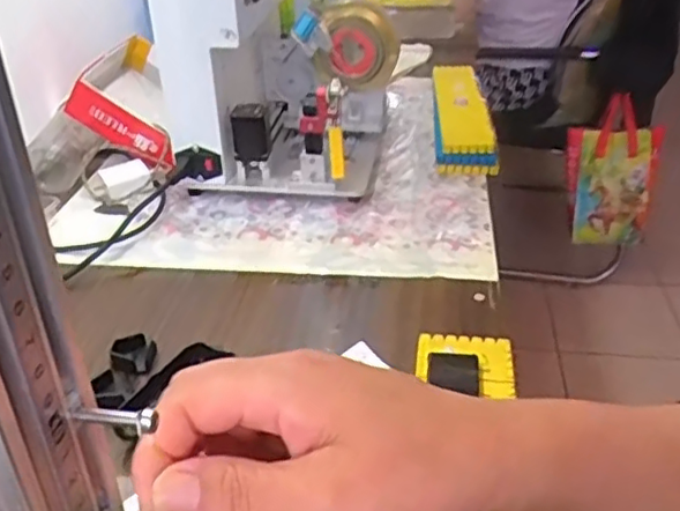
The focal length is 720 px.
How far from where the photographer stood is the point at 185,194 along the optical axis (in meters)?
0.891

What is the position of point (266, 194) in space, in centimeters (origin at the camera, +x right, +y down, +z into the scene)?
(-9.1, -7.4, 87.6)

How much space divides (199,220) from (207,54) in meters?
0.190

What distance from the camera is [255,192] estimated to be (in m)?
0.881

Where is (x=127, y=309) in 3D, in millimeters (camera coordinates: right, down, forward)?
(-205, 52, 689)

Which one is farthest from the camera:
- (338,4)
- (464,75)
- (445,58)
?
(445,58)

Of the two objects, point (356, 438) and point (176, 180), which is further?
point (176, 180)

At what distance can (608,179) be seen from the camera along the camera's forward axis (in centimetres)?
150.4

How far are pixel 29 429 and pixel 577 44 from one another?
4.605 feet

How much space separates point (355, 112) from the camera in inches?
38.83

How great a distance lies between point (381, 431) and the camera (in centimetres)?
24.0

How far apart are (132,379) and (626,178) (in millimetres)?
1210

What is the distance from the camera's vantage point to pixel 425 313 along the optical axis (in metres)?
0.702

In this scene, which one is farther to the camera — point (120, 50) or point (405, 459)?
point (120, 50)

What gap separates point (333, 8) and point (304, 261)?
0.367 meters

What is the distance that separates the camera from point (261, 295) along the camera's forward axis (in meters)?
0.731

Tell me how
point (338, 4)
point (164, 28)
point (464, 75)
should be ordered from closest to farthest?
1. point (164, 28)
2. point (338, 4)
3. point (464, 75)

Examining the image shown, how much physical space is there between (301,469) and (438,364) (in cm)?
36.4

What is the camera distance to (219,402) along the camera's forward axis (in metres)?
0.247

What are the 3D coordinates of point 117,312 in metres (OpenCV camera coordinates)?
(-0.214, 0.055, 0.686)

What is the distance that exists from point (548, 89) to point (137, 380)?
1.167 meters

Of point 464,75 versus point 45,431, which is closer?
point 45,431

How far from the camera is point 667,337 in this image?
171.2cm
